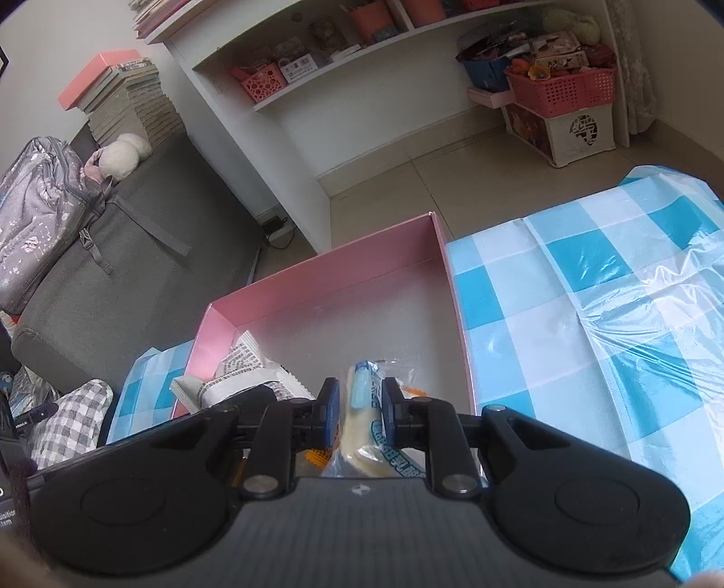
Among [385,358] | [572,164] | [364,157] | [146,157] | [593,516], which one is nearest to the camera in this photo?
[593,516]

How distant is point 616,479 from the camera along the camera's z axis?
0.153 ft

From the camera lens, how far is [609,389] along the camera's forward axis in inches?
6.00

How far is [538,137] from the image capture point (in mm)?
778

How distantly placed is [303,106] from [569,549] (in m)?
1.161

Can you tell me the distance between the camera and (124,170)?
598 mm

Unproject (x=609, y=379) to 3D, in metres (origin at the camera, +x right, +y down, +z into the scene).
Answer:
(0.147, 0.042, 0.156)

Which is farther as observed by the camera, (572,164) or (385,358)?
(572,164)

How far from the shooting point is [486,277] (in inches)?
9.81

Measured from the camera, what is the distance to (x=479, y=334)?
22.1cm

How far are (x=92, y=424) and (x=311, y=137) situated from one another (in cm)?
102.5

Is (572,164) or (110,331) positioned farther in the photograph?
(572,164)

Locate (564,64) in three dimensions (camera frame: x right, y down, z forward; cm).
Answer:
(47.4, -56.3, 51.5)

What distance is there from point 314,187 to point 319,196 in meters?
0.033

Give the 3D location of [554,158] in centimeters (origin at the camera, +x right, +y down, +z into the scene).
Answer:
(53.0, -40.8, 73.9)

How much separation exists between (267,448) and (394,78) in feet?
3.751

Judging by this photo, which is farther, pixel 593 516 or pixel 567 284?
pixel 567 284

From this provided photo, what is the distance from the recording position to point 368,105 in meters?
0.963

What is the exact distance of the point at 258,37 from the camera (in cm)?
71.8

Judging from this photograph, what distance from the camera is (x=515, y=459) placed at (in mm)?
61

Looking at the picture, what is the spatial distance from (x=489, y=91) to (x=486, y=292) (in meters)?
0.925

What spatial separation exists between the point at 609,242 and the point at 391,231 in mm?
181

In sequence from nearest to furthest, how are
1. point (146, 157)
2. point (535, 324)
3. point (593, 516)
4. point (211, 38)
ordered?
1. point (593, 516)
2. point (535, 324)
3. point (211, 38)
4. point (146, 157)
